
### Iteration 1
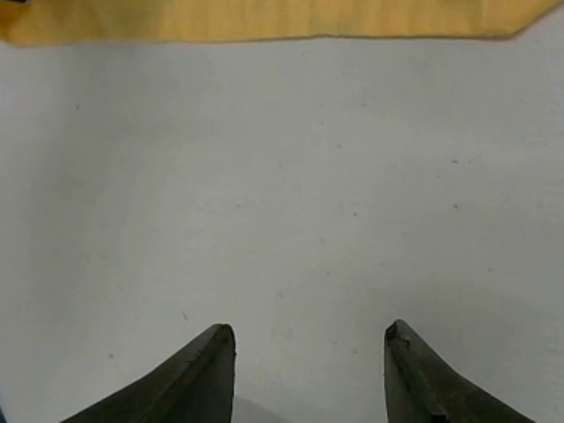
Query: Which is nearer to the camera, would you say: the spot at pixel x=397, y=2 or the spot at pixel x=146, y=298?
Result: spot at pixel x=397, y=2
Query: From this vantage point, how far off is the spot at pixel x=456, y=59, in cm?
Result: 22.5
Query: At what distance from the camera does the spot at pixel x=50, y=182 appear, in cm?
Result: 37.2
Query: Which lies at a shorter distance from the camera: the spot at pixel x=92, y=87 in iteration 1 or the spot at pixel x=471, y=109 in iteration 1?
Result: spot at pixel x=471, y=109 in iteration 1

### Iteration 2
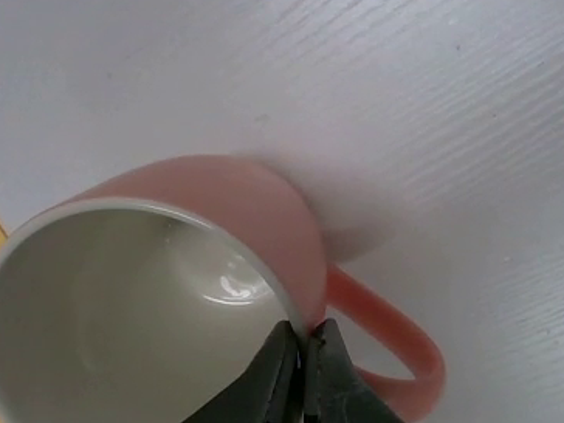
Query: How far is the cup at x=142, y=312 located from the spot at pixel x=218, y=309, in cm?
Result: 2.8

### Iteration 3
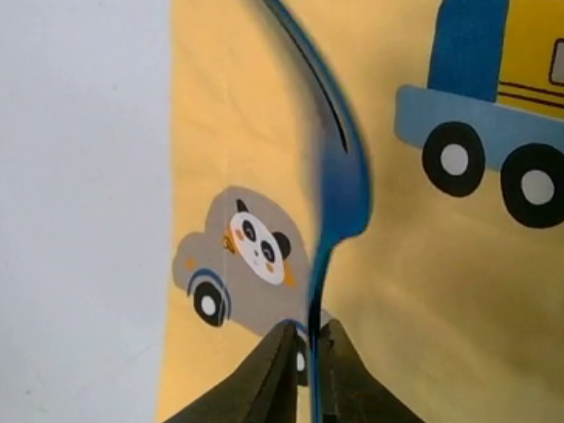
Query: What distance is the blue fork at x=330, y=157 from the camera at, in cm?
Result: 17.6

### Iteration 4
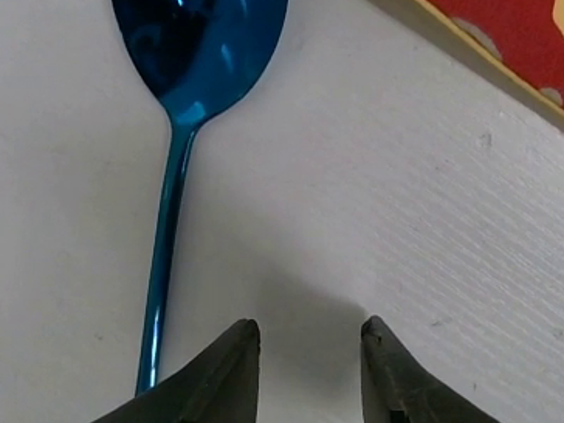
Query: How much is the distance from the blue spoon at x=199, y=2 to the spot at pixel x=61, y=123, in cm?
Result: 4.7
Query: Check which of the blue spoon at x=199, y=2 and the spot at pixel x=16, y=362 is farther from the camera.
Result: spot at pixel x=16, y=362
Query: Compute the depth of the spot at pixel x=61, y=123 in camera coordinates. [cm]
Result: 15.4
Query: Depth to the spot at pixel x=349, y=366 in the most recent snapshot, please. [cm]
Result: 15.2
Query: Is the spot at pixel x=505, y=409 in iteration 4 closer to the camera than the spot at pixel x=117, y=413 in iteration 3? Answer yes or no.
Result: Yes
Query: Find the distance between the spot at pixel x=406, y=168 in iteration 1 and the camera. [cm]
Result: 24.4
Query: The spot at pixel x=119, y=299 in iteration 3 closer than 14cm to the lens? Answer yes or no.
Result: No
